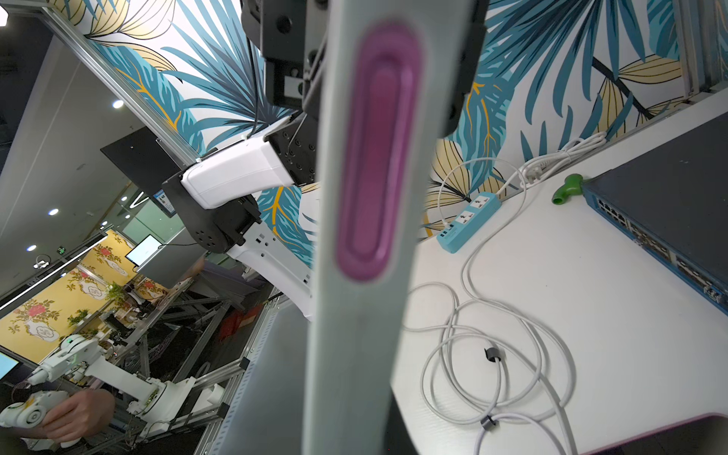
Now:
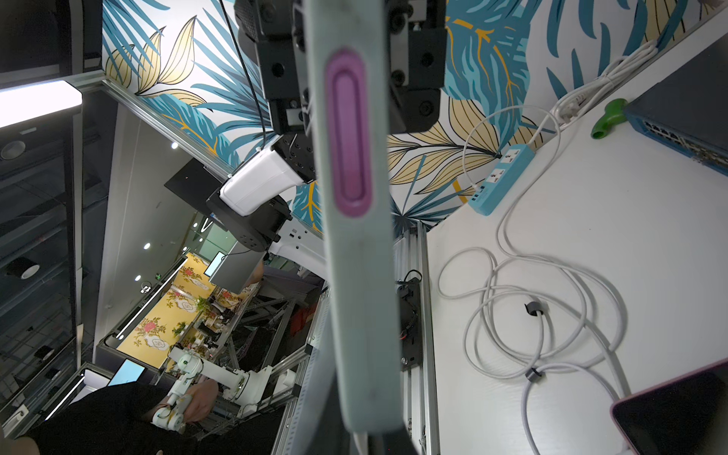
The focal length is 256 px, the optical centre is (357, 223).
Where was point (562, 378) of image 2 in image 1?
[515, 429]
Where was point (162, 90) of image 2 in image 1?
[122, 41]
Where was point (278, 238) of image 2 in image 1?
[242, 241]
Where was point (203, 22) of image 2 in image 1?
out of view
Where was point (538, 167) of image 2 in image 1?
[503, 217]
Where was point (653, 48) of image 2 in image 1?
[602, 138]
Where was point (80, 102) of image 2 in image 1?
[5, 25]
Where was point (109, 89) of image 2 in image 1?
[49, 20]
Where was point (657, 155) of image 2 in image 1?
[605, 230]
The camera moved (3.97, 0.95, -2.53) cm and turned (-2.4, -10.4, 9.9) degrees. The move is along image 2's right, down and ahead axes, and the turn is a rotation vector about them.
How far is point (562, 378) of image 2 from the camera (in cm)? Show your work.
Same point in image 1: (515, 429)
Lens distortion: small, but non-square pixels can throw off triangulation
Depth by eye ≈ 30.2 cm
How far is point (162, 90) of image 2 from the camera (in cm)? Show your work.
Same point in image 1: (122, 41)
Lens distortion: small, but non-square pixels can throw off triangulation
Depth by eye ≈ 68.9 cm
